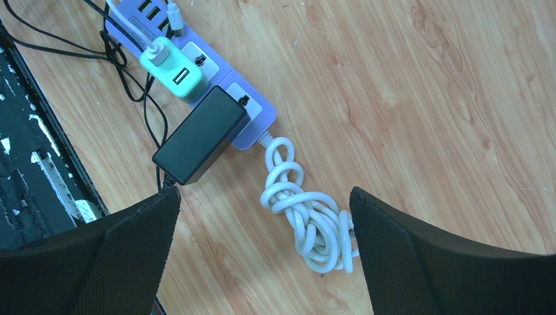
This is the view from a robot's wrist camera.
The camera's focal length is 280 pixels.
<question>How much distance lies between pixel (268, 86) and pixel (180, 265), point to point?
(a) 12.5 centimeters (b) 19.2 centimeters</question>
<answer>b</answer>
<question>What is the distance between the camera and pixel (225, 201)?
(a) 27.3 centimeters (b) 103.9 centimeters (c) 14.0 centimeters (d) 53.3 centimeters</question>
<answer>a</answer>
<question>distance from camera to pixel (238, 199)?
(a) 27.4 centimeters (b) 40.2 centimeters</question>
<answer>a</answer>
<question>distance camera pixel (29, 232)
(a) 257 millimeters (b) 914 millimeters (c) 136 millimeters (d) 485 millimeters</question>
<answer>a</answer>
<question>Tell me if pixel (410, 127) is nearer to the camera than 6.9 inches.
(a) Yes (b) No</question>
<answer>b</answer>
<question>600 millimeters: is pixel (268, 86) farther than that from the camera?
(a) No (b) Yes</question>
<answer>a</answer>
